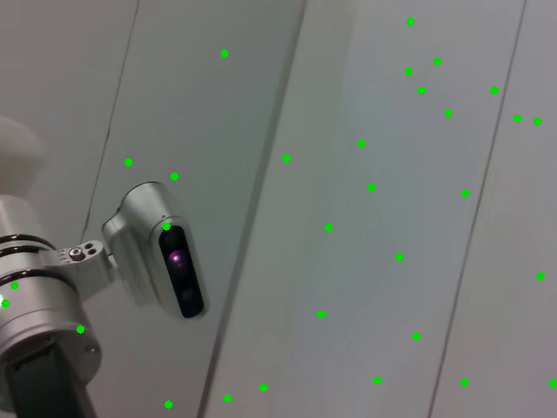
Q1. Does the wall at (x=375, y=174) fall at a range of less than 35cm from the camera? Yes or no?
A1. No.

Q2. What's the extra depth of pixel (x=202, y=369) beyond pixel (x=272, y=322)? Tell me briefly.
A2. About 34.8cm further away.

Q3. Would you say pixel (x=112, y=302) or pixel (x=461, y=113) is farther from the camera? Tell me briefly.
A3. Looks like pixel (x=112, y=302).

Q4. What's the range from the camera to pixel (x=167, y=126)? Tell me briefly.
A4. Maybe 118.4cm.

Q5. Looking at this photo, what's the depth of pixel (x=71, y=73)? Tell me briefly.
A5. Close to 115.8cm.

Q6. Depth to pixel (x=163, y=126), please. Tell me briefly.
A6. 118.4cm, roughly.

